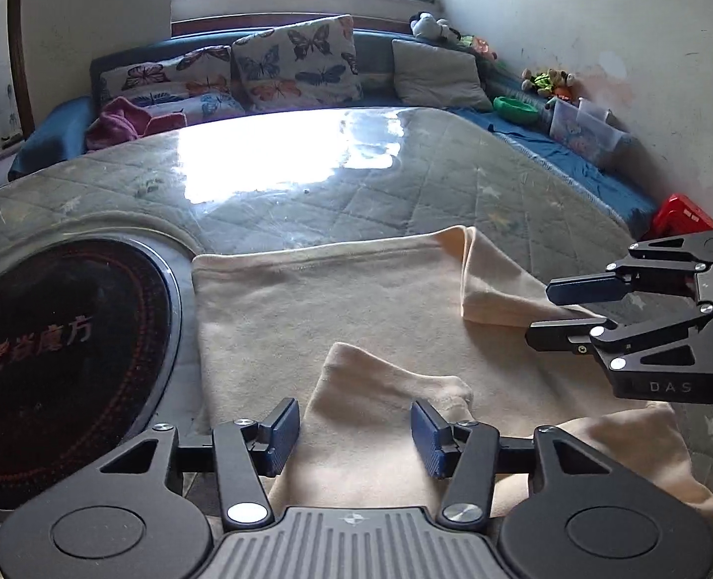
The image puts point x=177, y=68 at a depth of 123.6 centimetres.
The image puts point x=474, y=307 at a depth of 21.3 centimetres.
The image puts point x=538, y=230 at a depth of 32.6 centimetres.
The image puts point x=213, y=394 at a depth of 15.9 centimetres.
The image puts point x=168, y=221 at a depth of 27.0 centimetres.
